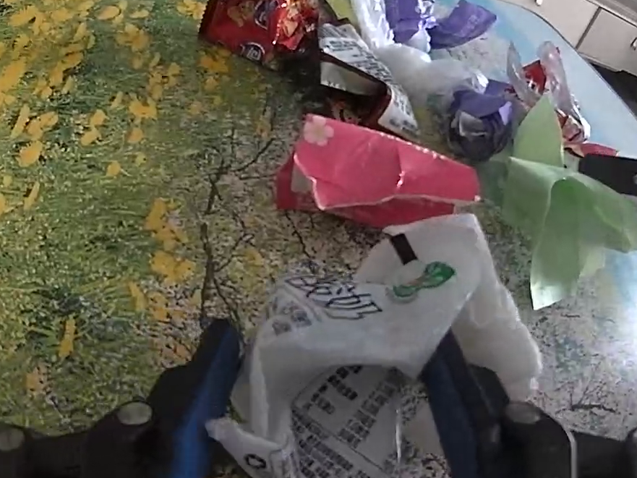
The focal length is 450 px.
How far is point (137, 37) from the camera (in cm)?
23.5
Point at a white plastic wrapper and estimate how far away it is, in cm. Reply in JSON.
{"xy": [337, 346], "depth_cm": 10.3}
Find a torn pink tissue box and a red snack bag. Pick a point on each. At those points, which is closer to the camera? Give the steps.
Torn pink tissue box: pixel (357, 173), depth ~ 15.9 cm
Red snack bag: pixel (261, 6), depth ~ 22.7 cm
Depths: 15.9 < 22.7
Closer: torn pink tissue box
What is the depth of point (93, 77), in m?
0.204
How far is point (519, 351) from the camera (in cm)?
13.1
